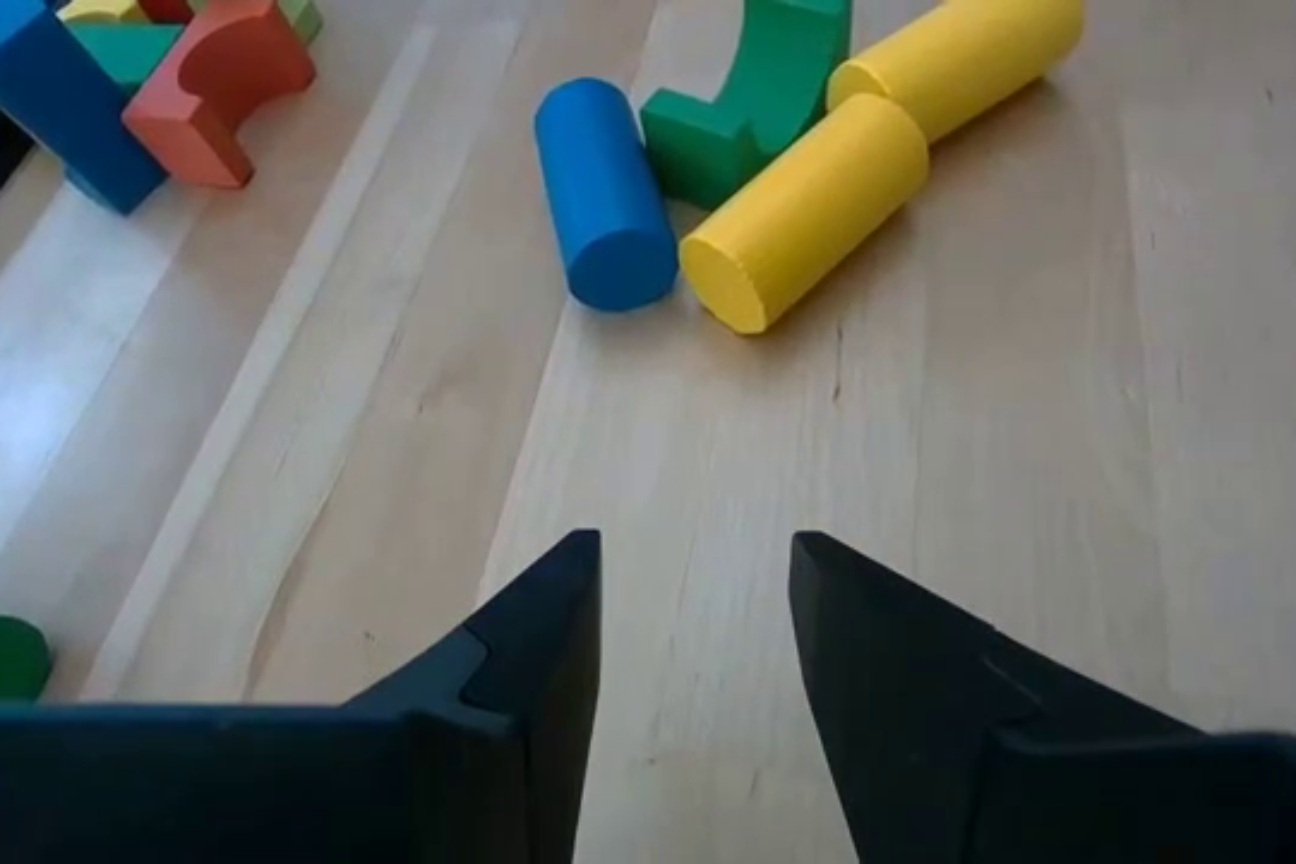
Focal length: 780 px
<question>Is a finger opening of 5 centimeters too small for the blue cylinder?
a: Yes
b: No</question>
<answer>b: No</answer>
<question>The green arch at (x=745, y=97) needs to end up where the blue cylinder at (x=606, y=164) is; how far left/right, up/down and forward/back should it go by the camera's axes?
a: left 3.8 centimeters, then up 2.3 centimeters, then back 1.3 centimeters
b: right 3.8 centimeters, then down 2.3 centimeters, then back 1.3 centimeters
c: left 3.8 centimeters, then down 2.3 centimeters, then back 1.3 centimeters
d: right 3.8 centimeters, then up 2.3 centimeters, then back 1.3 centimeters</question>
<answer>c: left 3.8 centimeters, then down 2.3 centimeters, then back 1.3 centimeters</answer>
